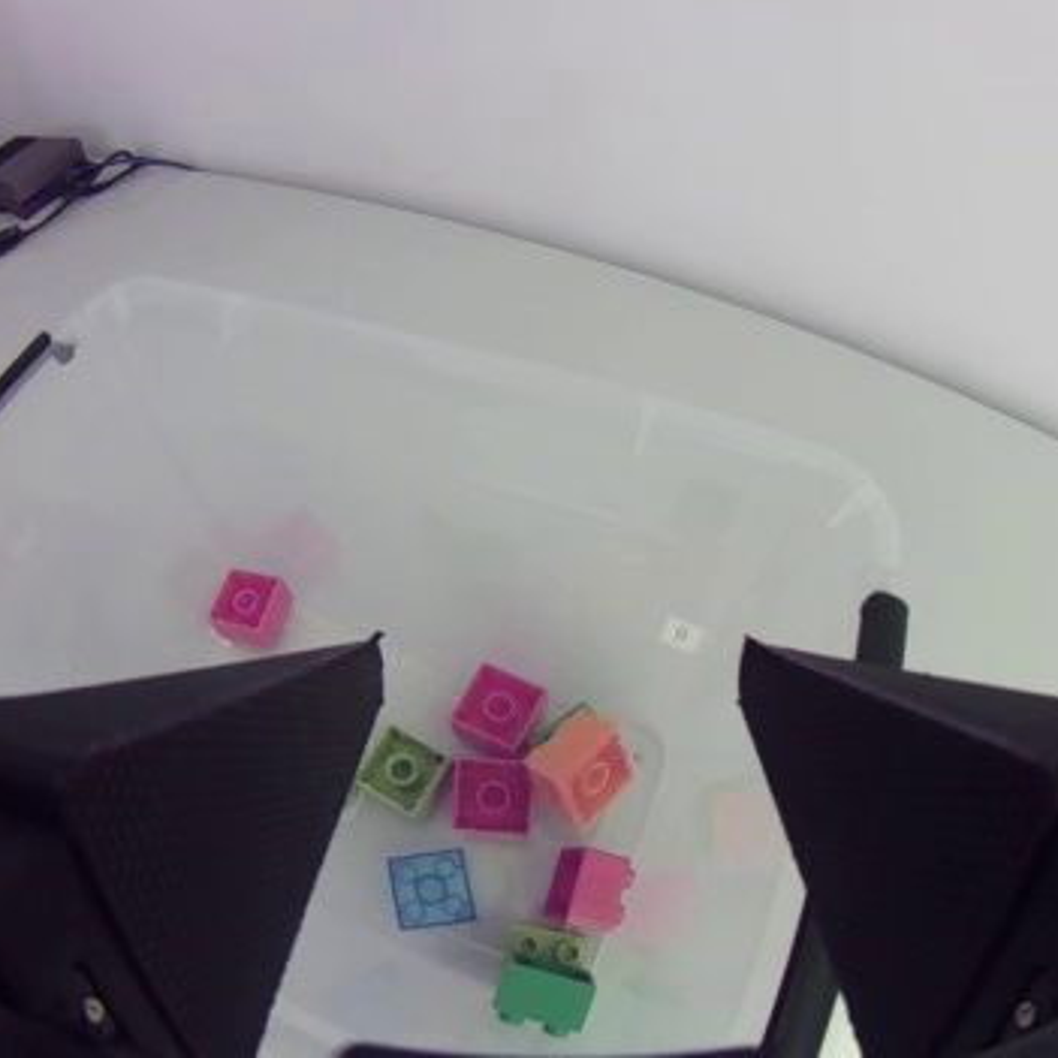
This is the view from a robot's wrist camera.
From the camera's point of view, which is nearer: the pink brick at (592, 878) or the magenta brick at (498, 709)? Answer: pink brick
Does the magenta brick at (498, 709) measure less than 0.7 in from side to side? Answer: no
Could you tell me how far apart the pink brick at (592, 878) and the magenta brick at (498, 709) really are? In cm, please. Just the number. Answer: 8.4
